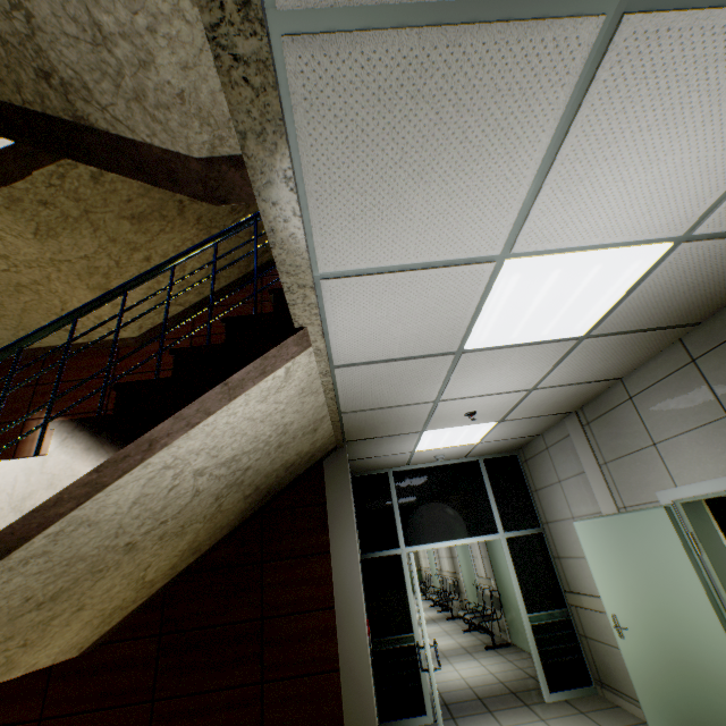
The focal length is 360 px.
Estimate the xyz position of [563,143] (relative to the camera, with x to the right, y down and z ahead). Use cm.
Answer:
(77, -84, 139)

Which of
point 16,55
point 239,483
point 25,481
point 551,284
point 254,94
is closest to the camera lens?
point 254,94

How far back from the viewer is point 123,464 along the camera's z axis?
72.2 inches

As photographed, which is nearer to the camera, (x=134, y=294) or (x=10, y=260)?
(x=10, y=260)

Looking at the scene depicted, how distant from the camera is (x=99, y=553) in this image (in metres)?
2.30

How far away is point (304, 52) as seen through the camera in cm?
104

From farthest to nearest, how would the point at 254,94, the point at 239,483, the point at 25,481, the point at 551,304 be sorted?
the point at 239,483, the point at 551,304, the point at 25,481, the point at 254,94

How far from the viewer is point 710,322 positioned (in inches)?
112

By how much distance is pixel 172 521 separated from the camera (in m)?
2.71

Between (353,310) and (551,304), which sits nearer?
(353,310)

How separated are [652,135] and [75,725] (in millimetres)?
5897

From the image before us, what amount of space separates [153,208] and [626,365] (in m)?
5.15

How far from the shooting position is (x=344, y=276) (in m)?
1.90

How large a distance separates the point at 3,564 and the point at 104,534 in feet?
1.56

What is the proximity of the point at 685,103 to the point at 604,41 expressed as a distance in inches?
18.5

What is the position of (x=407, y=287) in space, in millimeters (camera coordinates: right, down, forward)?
(250, -421, 2027)

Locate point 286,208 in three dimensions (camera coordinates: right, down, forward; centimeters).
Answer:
(-29, -59, 138)

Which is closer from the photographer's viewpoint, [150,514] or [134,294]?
[150,514]

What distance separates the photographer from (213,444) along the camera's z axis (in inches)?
90.9

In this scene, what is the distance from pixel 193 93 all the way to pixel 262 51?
476mm

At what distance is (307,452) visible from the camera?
12.2 feet

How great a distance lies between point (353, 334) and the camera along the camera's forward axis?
2.37 m

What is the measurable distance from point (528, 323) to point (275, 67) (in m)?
2.14
